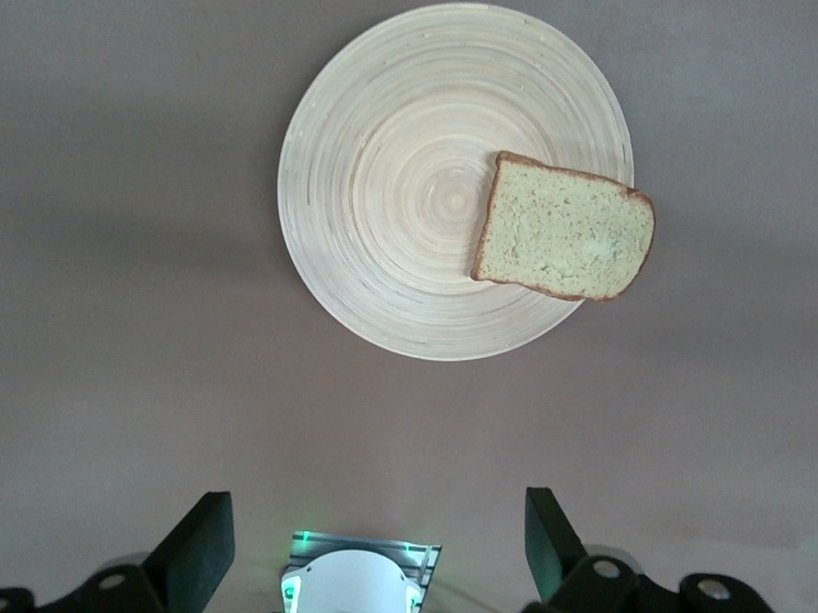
<question>What would you say the width of the bread is, in centimeters? Roughly is fine.</question>
<answer>Approx. 14 cm.</answer>
<question>what depth is the bread at
I need it in centimeters. Roughly is fine.</question>
<answer>Approx. 43 cm.</answer>
<question>Could you estimate how far the plate is from the camera, in centimeters? Roughly is fine.</question>
<answer>Approx. 42 cm.</answer>
